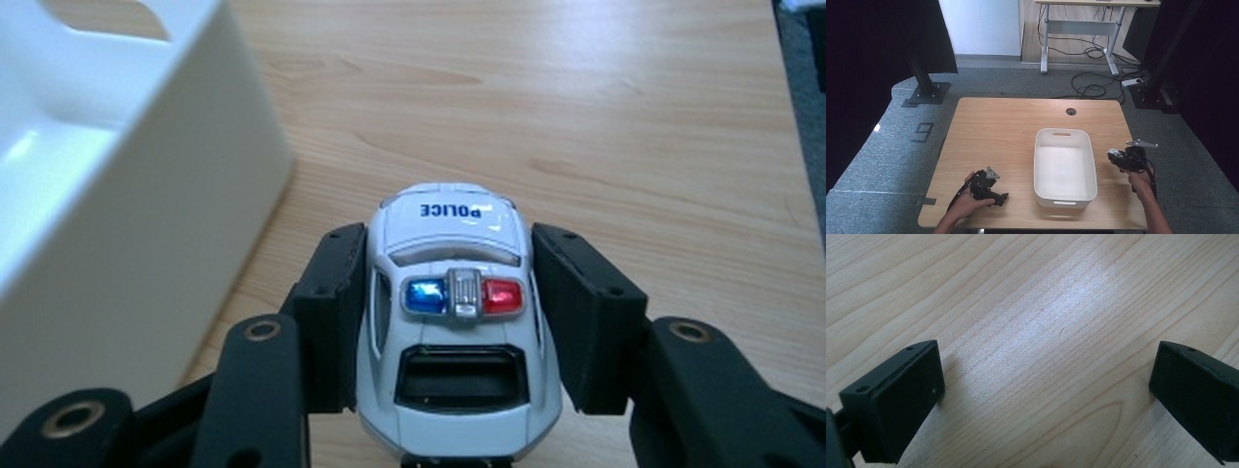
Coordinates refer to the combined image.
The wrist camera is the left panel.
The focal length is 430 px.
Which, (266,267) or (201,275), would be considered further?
(266,267)

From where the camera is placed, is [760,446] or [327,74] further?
[327,74]

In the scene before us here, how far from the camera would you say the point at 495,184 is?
200 millimetres

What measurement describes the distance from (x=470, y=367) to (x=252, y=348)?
0.112 ft

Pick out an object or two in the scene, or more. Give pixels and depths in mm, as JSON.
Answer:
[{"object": "bin", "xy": [118, 184], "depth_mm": 111}, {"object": "white toy police car", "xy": [453, 293], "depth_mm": 70}, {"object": "table", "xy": [632, 126], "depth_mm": 208}]

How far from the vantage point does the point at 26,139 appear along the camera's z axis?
9.79 inches

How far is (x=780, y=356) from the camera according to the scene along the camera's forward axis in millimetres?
149

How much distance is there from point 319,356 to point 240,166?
119 mm

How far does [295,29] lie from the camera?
0.280 m

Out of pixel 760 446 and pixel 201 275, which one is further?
pixel 201 275

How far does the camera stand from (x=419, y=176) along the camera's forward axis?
0.207m

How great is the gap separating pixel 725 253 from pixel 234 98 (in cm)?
20.0

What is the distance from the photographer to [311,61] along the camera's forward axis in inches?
10.32

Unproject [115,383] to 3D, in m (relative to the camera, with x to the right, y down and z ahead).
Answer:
(-0.091, 0.046, 0.130)

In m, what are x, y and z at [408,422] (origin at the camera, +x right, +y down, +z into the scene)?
(-0.001, 0.030, 0.066)

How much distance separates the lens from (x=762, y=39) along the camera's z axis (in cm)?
22.7

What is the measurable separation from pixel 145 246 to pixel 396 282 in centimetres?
9.3

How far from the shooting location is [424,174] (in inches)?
8.18
